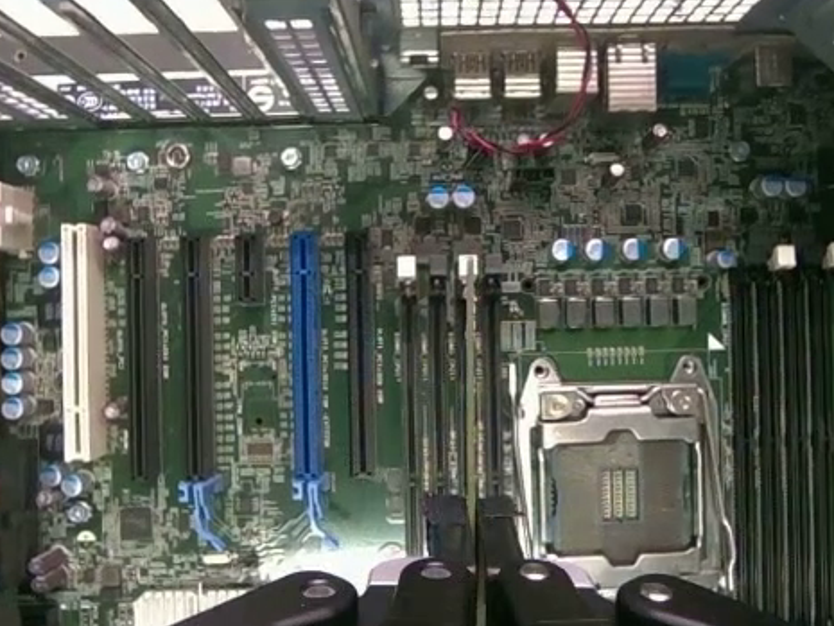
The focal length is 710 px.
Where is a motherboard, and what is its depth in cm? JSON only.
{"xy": [309, 330], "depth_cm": 25.8}
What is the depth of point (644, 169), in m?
0.270
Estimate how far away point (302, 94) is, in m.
0.234
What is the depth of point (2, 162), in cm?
26.8
